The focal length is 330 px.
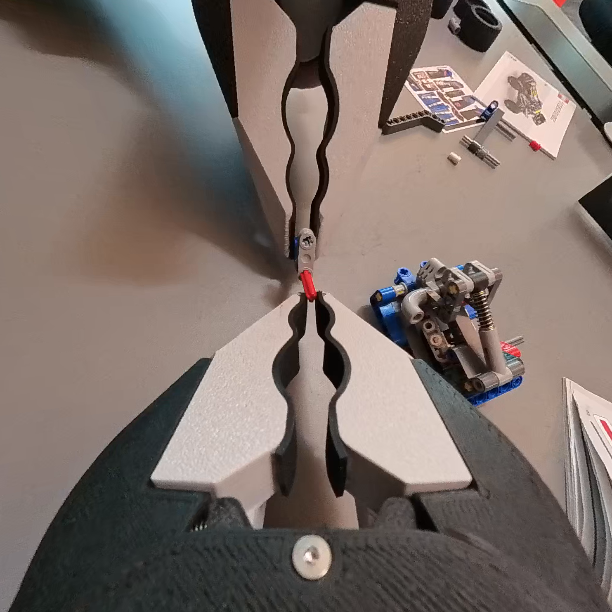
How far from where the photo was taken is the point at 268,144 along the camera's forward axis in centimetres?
14.6

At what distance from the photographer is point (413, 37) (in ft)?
0.46

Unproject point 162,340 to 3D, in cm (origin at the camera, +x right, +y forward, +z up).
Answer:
(-6.5, 15.0, -1.6)

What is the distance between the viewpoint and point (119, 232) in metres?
0.17

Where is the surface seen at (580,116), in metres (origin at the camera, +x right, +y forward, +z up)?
(0.324, 0.403, 0.221)

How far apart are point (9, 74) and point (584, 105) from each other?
57.7 centimetres

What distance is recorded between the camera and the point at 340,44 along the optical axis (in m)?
0.14

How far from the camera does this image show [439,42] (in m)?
0.37

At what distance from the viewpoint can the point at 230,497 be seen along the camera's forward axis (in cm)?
6.2

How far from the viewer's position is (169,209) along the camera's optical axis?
18.1cm

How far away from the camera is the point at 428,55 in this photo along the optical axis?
0.35m

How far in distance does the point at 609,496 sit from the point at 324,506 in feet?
0.48

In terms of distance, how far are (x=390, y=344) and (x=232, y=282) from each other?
10.0 centimetres

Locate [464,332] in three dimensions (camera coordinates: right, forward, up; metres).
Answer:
(0.076, 0.158, -0.013)

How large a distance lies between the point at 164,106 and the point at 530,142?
336mm

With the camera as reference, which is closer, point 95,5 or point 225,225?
point 225,225

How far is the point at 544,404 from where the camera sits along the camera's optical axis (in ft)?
0.65

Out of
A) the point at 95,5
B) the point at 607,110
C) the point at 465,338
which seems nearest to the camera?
the point at 465,338

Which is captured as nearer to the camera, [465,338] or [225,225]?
[465,338]

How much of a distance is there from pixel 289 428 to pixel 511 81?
1.531 feet

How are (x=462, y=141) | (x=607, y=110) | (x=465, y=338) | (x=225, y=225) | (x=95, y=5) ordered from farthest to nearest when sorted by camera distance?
(x=607, y=110)
(x=462, y=141)
(x=95, y=5)
(x=225, y=225)
(x=465, y=338)

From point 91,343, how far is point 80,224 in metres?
0.06

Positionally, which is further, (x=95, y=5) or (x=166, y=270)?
(x=95, y=5)
